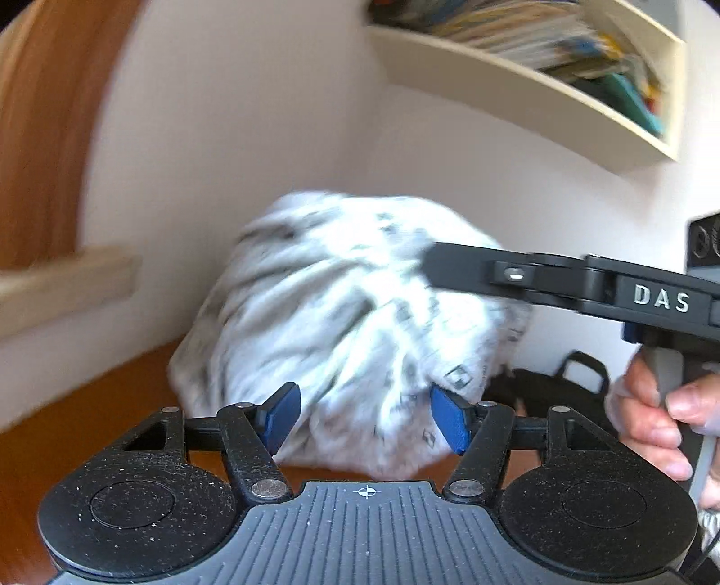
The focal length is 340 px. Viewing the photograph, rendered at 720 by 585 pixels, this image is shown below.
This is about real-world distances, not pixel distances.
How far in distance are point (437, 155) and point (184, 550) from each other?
72.6 cm

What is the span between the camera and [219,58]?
214 millimetres

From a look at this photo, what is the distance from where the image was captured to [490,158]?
24.52 inches

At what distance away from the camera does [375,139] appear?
66.5 centimetres

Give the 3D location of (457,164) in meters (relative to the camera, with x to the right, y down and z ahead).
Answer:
(0.181, -0.298, 0.643)

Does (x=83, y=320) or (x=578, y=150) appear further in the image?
(x=578, y=150)

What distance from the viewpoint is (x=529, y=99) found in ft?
1.484

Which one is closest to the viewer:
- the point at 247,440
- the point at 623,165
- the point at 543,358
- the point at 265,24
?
the point at 247,440

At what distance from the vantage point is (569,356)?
26.98 inches

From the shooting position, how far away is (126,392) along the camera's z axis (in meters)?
0.226

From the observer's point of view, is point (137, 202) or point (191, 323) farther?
point (191, 323)

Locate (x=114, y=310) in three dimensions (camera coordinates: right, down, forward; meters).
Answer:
(-0.210, 0.001, 0.225)

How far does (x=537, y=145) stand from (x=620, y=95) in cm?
22.6

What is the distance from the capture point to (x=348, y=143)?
0.549 metres

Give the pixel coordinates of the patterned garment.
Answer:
(342, 315)

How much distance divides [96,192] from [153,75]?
94 mm

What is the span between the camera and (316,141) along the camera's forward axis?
44.7 centimetres

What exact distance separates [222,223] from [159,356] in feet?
0.498
